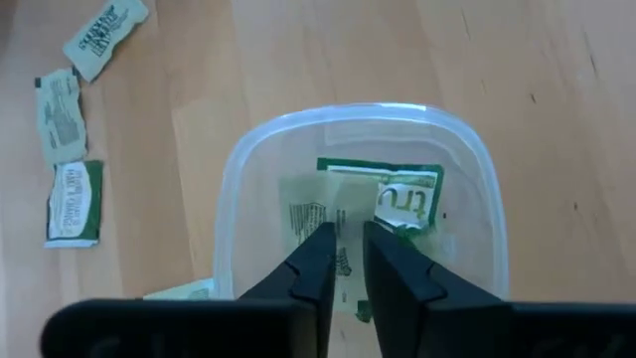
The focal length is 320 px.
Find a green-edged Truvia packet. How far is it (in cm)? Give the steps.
Location: (74, 220)
Edge pixels: (71, 247), (78, 161)
Apparent size = √((78 - 71)² + (247 - 161)²) = 86 px
Real size ≈ 5.1 cm
Depth = focal length · real size / apparent size = 320 · 5.1 / 86 = 19.0 cm
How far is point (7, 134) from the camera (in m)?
0.218
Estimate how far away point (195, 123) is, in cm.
17.5
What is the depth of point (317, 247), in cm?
8.4
